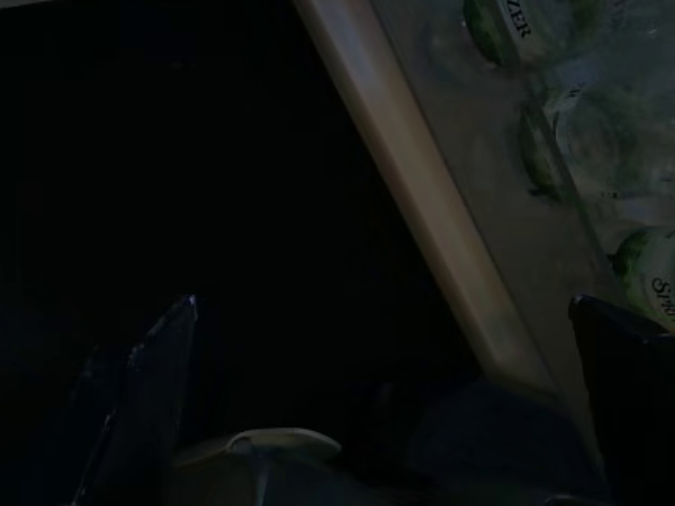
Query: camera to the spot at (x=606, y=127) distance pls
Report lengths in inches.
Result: approx. 12.0 in
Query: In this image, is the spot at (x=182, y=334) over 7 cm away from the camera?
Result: yes
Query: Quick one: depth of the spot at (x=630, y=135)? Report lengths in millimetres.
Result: approx. 294 mm
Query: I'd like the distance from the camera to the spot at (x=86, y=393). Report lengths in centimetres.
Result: approx. 7.7 cm
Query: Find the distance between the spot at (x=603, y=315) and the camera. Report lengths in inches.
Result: approx. 3.9 in
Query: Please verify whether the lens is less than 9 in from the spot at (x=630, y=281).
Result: no
